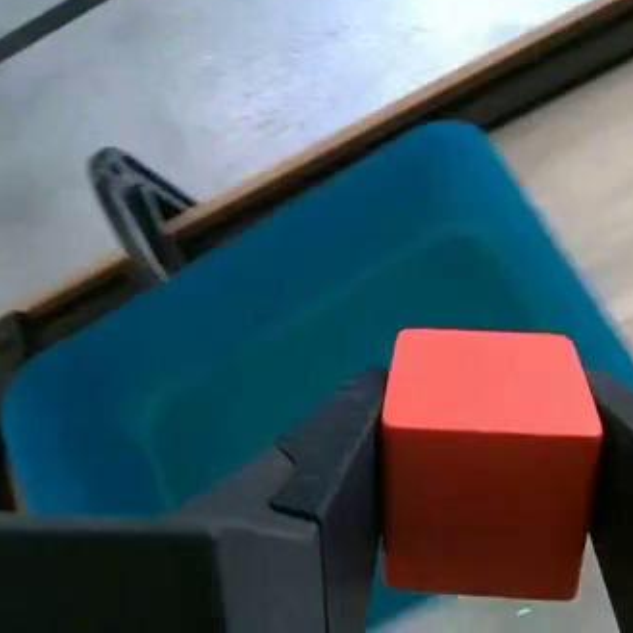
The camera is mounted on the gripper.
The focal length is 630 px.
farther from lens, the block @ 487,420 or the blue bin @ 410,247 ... The blue bin
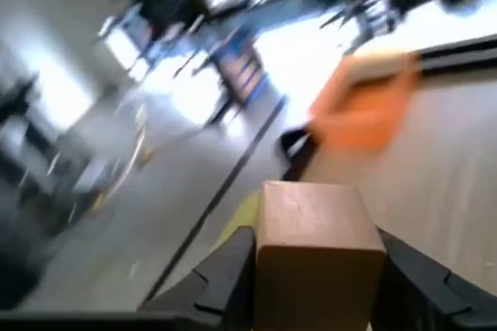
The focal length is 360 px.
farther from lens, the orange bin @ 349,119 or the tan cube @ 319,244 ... The orange bin
